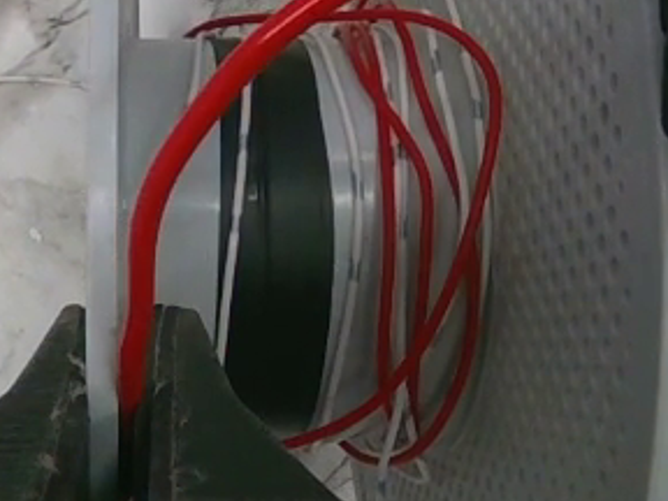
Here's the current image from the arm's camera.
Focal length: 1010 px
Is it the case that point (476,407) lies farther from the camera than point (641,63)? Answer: Yes
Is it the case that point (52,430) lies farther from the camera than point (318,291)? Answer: No
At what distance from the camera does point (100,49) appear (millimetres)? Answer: 109mm
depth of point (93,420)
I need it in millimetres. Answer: 100mm
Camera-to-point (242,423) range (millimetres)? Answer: 98mm
